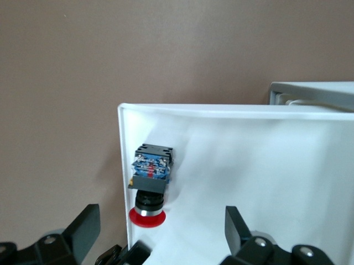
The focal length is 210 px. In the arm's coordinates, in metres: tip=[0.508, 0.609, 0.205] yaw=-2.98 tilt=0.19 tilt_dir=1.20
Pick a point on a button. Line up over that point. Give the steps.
Button: at (150, 177)
Spot straight below the gripper: (171, 179)
Offset right in the image ≈ -0.019 m
Offset up in the image ≈ 0.008 m
Image right, in the arm's axes = (cos(yaw), sin(yaw)) = (cos(-2.98), sin(-2.98)) = (-0.987, -0.161)
Image up, in the arm's axes = (-sin(yaw), cos(yaw)) = (0.161, -0.987)
Move = offset right * image right + offset up * image up = -0.019 * (-0.987, -0.161) + 0.008 * (0.161, -0.987) = (0.020, -0.005) m
Target = tip + move = (0.508, 0.609) + (0.020, -0.005) = (0.528, 0.604) m
Length of the move = sqrt(0.020^2 + (-0.005)^2) = 0.021 m
Lined up to begin with (within 0.02 m)? 0.021 >= 0.02, so no
